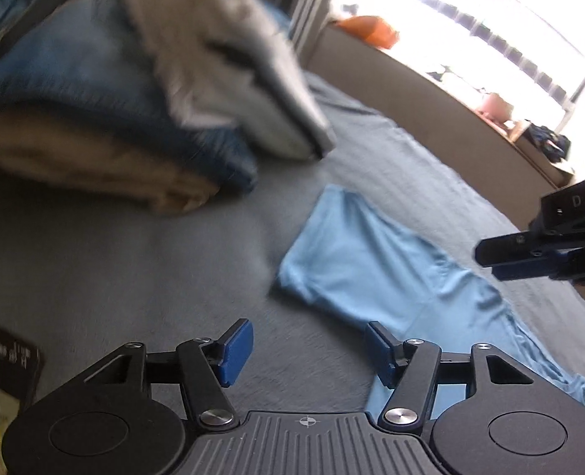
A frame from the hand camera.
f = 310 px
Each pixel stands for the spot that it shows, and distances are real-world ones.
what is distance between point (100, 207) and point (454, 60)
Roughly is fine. 209 centimetres
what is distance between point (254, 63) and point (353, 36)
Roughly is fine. 131 centimetres
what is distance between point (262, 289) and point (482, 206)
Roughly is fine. 59 centimetres
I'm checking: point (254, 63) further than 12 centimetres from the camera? yes
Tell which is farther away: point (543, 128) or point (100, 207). point (543, 128)
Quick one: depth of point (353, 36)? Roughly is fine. 123 centimetres
